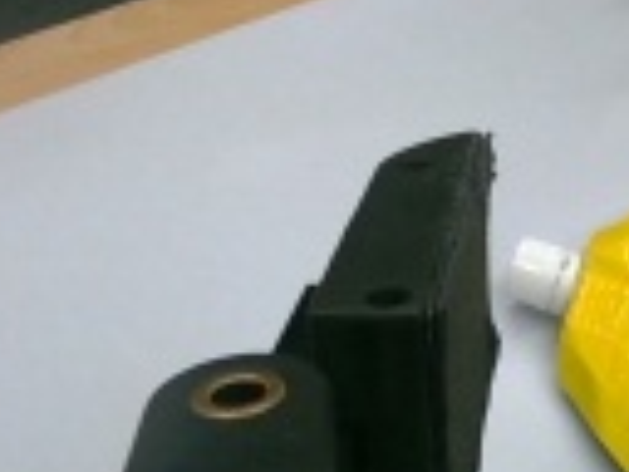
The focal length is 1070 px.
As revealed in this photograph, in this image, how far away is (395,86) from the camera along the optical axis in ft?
1.424

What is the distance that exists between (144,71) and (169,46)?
0.024 meters

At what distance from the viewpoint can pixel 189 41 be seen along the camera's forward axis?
0.473 meters

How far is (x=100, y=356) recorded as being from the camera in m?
0.338

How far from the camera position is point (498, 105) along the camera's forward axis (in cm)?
42.0

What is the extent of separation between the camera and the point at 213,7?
0.500 m

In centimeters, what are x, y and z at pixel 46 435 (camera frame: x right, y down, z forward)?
(-7.0, 5.5, 31.8)

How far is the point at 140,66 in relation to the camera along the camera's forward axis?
456 mm

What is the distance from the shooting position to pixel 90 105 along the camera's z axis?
0.436 m

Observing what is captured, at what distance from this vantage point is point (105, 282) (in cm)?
36.2

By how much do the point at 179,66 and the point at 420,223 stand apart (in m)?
0.371

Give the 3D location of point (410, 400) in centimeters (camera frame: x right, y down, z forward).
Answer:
(0.7, 1.3, 8.2)

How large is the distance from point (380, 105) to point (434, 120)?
2.3 centimetres

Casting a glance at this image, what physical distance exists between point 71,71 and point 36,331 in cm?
14.9

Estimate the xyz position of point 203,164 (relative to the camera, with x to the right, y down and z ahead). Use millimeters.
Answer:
(-36, -25, 404)

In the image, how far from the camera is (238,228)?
37.7cm

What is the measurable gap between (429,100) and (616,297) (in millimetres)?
138
